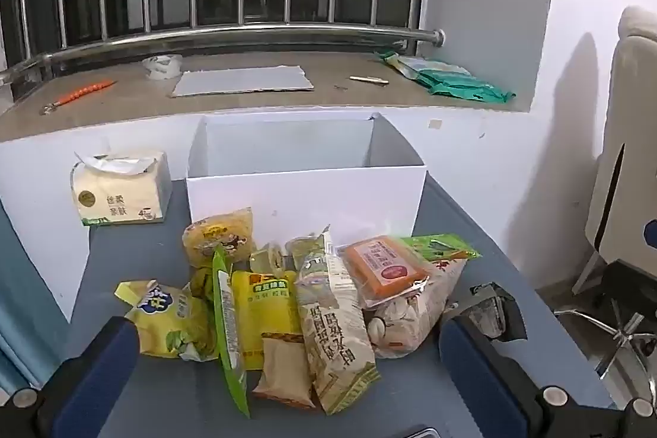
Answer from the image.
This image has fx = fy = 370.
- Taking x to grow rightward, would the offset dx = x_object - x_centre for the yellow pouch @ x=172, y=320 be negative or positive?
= negative
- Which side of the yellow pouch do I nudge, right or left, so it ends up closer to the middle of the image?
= left
